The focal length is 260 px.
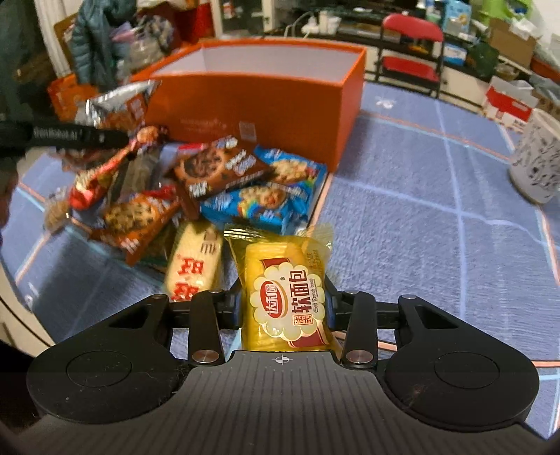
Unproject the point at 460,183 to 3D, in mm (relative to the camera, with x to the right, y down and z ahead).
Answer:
(213, -45, 266)

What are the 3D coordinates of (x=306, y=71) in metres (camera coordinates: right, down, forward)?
(0.031, -0.225, 0.351)

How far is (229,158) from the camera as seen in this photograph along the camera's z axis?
0.227 m

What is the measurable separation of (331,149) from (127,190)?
0.225m

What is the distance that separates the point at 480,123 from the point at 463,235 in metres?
0.316

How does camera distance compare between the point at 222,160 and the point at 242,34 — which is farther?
the point at 242,34

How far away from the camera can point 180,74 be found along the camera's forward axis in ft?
0.793

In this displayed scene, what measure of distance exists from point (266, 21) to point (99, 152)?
1.712 m

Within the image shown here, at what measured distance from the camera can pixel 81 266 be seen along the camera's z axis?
0.209m

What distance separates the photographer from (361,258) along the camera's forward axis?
0.211 meters

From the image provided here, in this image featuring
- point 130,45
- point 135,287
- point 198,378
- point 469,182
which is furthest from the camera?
point 130,45

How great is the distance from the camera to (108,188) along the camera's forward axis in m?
0.269

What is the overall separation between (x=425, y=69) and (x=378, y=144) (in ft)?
3.426

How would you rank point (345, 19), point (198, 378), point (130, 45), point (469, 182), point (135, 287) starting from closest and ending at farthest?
1. point (198, 378)
2. point (135, 287)
3. point (469, 182)
4. point (130, 45)
5. point (345, 19)

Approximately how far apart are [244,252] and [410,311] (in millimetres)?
89

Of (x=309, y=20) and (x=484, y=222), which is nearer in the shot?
(x=484, y=222)

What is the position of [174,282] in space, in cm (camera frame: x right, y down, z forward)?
(-8.1, 4.5, 17.2)

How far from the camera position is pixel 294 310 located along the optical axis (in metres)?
0.108

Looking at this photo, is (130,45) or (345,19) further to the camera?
(345,19)

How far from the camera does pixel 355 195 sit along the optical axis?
0.256 m

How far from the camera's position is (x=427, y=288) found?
188 mm

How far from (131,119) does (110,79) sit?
58.07 inches

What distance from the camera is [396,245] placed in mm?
217
